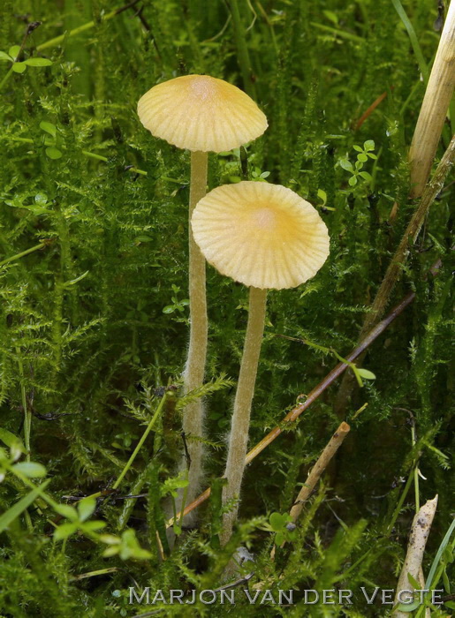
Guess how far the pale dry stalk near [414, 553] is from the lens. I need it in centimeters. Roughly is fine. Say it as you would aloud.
eleven centimetres
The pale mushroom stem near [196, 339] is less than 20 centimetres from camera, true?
yes
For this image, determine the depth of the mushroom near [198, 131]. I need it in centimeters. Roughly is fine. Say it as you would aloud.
ten centimetres
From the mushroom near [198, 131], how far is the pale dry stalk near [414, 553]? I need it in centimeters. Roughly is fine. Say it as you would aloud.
six centimetres
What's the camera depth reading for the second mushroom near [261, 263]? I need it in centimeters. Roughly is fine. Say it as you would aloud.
ten centimetres
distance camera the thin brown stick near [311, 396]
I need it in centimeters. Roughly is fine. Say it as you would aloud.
thirteen centimetres
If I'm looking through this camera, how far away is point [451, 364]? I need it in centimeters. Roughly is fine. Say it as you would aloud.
thirteen centimetres
